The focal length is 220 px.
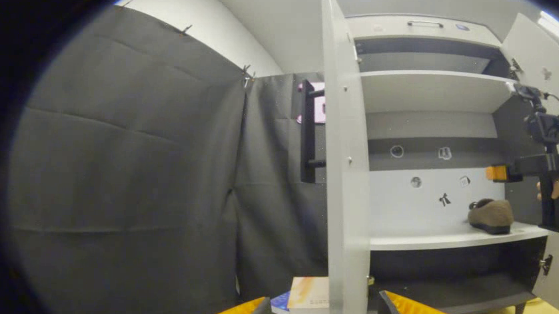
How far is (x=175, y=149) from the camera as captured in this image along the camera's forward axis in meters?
0.88

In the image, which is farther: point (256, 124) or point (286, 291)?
point (256, 124)

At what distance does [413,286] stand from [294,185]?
57.5 centimetres

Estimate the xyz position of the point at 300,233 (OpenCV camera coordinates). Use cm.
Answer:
(7.2, 31.6, 72.4)

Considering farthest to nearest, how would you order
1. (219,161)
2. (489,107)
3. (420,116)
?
(219,161) > (420,116) > (489,107)

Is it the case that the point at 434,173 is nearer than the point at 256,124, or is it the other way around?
the point at 434,173

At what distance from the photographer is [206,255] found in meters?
0.81

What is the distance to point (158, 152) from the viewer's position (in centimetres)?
80.5

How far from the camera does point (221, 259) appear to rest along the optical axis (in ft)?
2.55

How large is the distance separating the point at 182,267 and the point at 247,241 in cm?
32.0

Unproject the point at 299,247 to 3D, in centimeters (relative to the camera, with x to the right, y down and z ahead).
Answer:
(6.5, 37.2, 71.0)

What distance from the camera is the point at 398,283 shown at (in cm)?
44.7

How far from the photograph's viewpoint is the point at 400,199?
0.58 metres

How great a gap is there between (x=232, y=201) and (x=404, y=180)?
67.3cm

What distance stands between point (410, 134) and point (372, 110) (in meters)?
0.16

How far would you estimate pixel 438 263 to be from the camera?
0.45 metres

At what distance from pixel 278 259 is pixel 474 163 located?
0.80 m

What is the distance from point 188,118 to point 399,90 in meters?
0.90

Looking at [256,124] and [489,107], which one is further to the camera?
[256,124]

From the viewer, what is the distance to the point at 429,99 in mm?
507

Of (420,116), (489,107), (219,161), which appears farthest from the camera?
(219,161)

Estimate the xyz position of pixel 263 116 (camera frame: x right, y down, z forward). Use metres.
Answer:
(-0.077, -0.210, 0.962)

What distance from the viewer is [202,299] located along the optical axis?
704 mm
